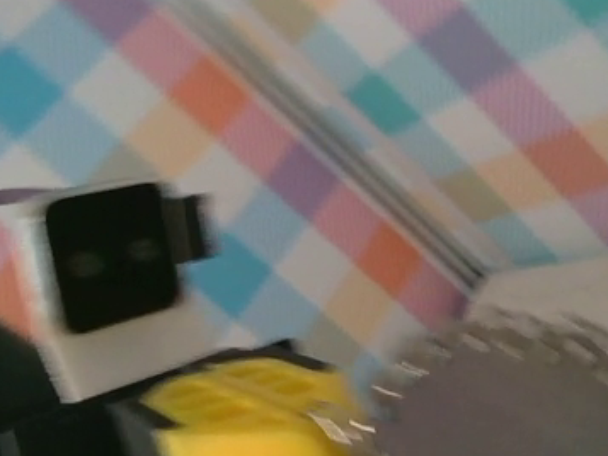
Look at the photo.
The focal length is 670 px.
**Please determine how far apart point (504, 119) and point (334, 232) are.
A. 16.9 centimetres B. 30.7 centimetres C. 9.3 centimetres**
B

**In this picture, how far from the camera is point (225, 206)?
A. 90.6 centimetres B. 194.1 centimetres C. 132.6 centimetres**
A

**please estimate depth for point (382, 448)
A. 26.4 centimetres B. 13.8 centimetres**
B

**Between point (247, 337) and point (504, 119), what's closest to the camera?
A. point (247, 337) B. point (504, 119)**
B

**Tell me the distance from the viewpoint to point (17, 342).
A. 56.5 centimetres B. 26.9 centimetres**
B

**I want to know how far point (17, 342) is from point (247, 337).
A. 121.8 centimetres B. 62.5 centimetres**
B

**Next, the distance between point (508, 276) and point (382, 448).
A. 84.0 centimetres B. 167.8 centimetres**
A

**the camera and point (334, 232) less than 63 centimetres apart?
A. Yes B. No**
B

